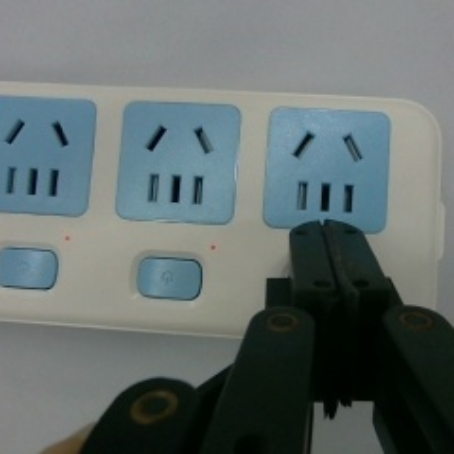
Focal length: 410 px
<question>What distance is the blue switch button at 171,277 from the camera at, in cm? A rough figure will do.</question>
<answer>11</answer>
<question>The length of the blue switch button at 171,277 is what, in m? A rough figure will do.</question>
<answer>0.02</answer>
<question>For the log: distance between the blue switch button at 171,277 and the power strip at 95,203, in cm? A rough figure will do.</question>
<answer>3</answer>
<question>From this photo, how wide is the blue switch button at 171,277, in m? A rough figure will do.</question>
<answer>0.01</answer>
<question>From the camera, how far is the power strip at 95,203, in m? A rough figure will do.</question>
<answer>0.12</answer>
